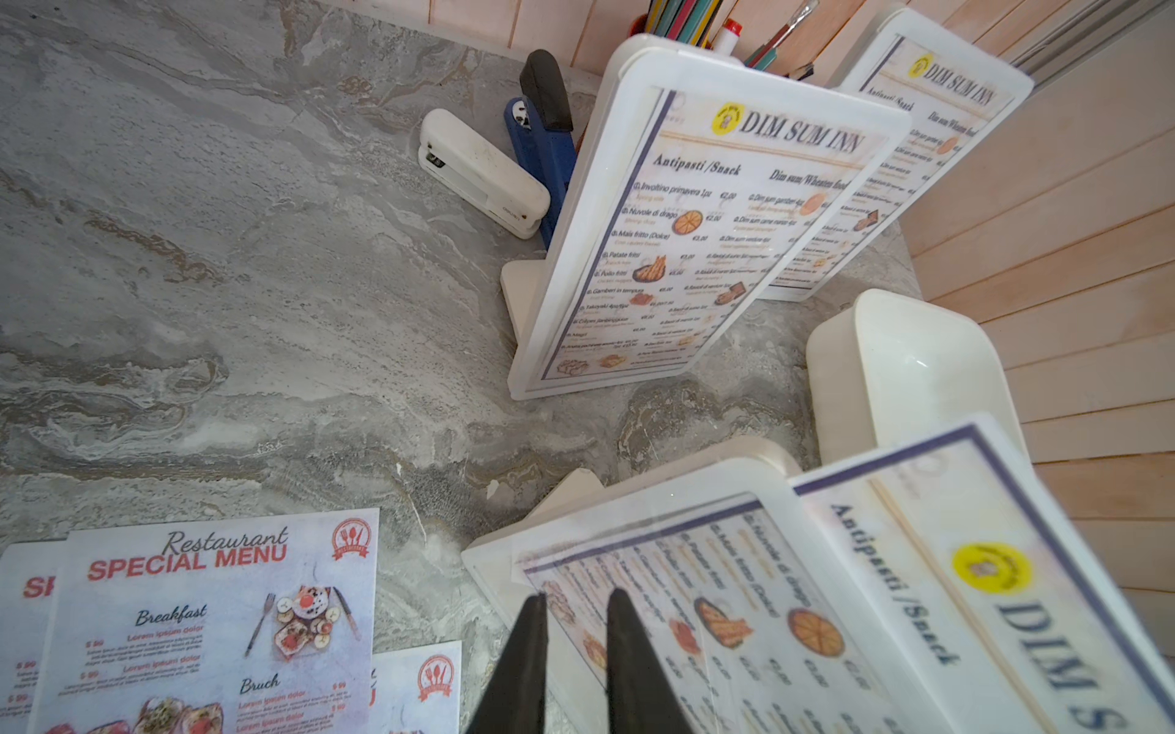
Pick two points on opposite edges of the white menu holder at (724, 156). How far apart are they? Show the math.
True span ≈ 21.0 cm
Edge pixels: (610, 385), (770, 74)
Span in the image = √((770 - 610)² + (385 - 74)²) = 350 px
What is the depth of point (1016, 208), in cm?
53.7
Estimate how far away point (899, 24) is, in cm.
23.3
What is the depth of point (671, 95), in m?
0.145
